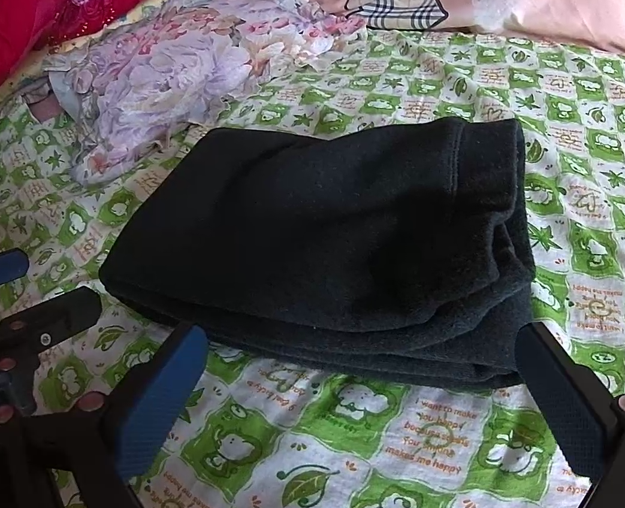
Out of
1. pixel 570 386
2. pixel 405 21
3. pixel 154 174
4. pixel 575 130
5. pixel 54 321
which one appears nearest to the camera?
pixel 570 386

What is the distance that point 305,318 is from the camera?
15.7cm

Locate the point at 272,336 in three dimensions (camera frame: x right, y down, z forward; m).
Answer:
(-0.019, 0.039, 0.169)

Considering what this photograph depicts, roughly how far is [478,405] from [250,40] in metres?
0.500

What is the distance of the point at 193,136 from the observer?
1.292 ft

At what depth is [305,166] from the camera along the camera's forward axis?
0.198 m

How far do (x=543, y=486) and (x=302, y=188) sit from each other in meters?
0.191

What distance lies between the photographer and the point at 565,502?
0.104 metres

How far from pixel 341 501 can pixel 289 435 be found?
0.041m

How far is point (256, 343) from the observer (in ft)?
0.605

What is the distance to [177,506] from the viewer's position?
0.453ft

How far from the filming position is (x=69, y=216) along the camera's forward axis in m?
0.321

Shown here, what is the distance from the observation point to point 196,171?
242 mm

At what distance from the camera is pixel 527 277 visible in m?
0.124

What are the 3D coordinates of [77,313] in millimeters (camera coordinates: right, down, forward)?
(-104, 28, 137)

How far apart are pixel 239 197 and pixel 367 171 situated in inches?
3.04

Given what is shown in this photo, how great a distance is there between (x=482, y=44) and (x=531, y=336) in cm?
44.0

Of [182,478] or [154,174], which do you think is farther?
[154,174]

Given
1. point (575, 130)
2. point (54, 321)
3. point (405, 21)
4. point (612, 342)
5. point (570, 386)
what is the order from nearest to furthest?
point (570, 386)
point (54, 321)
point (612, 342)
point (575, 130)
point (405, 21)

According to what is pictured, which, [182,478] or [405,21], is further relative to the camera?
[405,21]

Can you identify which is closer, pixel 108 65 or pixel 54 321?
pixel 54 321

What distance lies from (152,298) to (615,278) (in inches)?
10.79

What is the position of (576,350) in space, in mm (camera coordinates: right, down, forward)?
(135, 55, 152)
